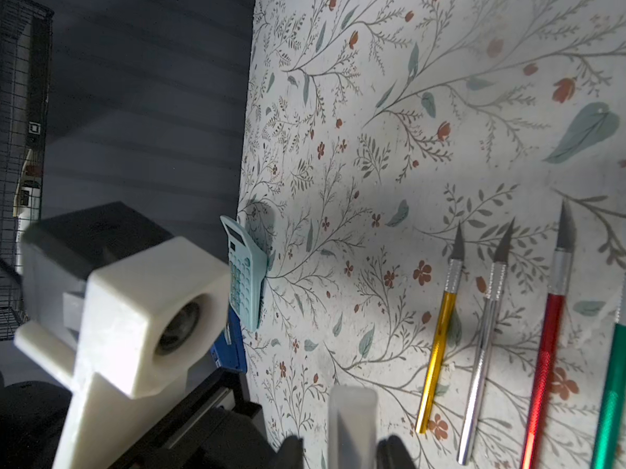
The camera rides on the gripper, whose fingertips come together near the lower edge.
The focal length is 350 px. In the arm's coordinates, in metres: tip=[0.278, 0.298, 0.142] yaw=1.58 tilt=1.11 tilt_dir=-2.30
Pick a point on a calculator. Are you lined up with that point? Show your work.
Calculator: at (246, 260)
Where the gripper would land if lowered straight down: (578, 401)
Gap right in the picture ≈ -0.391 m
Gap up in the picture ≈ 0.114 m
Picture right, in the arm's axes = (cos(yaw), sin(yaw)) = (cos(1.58), sin(1.58)) = (-0.009, 1.000)
Picture up, in the arm's axes = (-sin(yaw), cos(yaw)) = (-1.000, -0.009)
Move = gap right * picture right + gap up * picture up = -0.391 * (-0.009, 1.000) + 0.114 * (-1.000, -0.009) = (-0.110, -0.392) m
Target = tip + move = (0.278, 0.298) + (-0.110, -0.392) = (0.168, -0.094) m
Length of the move = sqrt((-0.110)^2 + (-0.392)^2) = 0.407 m
Lined up (within 0.02 m)? 0.407 >= 0.02, so no
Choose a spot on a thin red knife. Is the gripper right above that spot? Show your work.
Thin red knife: at (562, 253)
Where the gripper would land if lowered straight down: (578, 401)
Gap right in the picture ≈ 0.004 m
Gap up in the picture ≈ 0.064 m
Picture right, in the arm's axes = (cos(yaw), sin(yaw)) = (cos(1.58), sin(1.58)) = (-0.009, 1.000)
Picture up, in the arm's axes = (-sin(yaw), cos(yaw)) = (-1.000, -0.009)
Move = gap right * picture right + gap up * picture up = 0.004 * (-0.009, 1.000) + 0.064 * (-1.000, -0.009) = (-0.064, 0.003) m
Target = tip + move = (0.278, 0.298) + (-0.064, 0.003) = (0.214, 0.301) m
Length of the move = sqrt((-0.064)^2 + 0.003^2) = 0.064 m
Lined up (within 0.02 m)? 0.064 >= 0.02, so no
